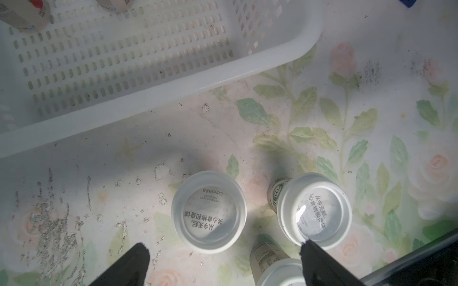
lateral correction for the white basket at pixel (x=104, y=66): left
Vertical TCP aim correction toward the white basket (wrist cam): up
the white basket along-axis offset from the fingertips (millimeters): 162
